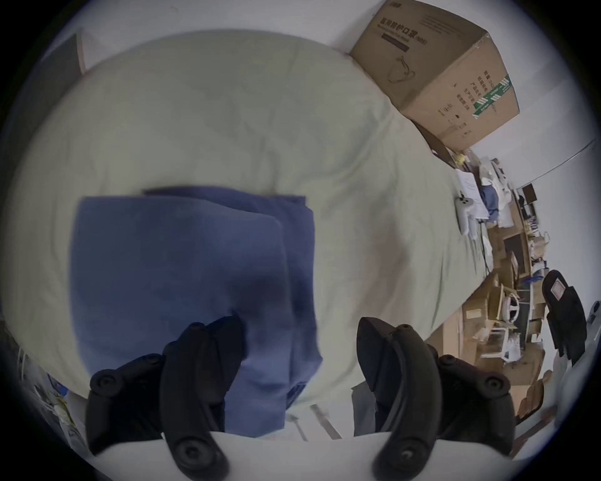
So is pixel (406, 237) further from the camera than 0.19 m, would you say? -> Yes
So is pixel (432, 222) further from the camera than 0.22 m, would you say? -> Yes
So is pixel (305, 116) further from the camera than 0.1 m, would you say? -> Yes
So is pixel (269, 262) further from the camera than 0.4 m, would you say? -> No
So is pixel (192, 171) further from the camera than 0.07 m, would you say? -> Yes
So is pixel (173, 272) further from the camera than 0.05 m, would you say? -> Yes
